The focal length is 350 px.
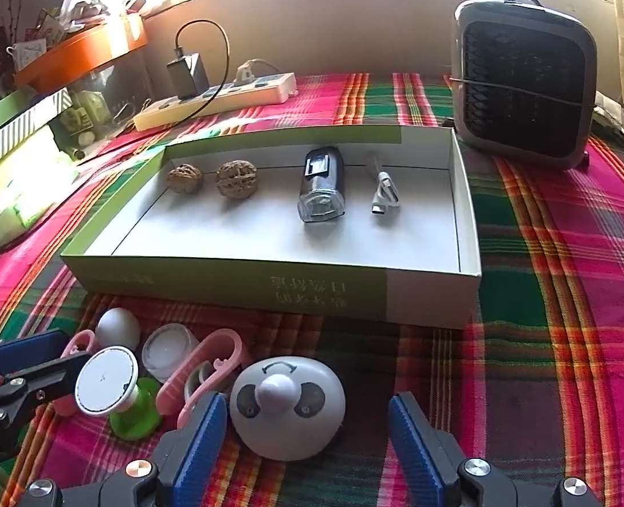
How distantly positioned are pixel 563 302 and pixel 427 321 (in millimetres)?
80

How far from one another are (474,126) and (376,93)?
0.669 ft

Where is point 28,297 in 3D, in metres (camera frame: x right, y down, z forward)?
(-0.247, 0.027, 0.234)

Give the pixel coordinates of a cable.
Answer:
[384, 195]

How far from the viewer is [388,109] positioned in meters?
0.367

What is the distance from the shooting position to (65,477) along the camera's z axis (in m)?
0.116

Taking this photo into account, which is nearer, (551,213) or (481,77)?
(551,213)

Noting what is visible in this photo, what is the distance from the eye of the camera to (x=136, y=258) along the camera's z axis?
16.9 centimetres

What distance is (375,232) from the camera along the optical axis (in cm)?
20.5

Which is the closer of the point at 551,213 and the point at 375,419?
the point at 375,419

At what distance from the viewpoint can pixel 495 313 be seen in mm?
152

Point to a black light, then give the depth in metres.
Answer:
(321,192), 0.207 metres

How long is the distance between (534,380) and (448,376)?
4.0 centimetres

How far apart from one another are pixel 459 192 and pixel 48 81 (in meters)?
0.692

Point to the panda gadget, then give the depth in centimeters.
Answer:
(286, 407), 11.5 centimeters

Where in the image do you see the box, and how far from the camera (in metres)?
(364, 298), 0.149 metres

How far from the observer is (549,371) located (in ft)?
0.406

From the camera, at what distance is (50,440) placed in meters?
0.132

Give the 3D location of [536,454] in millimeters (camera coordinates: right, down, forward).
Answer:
(89, 73, 100)

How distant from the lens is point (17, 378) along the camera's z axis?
11.0 centimetres

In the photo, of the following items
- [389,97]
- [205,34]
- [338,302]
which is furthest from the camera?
[205,34]
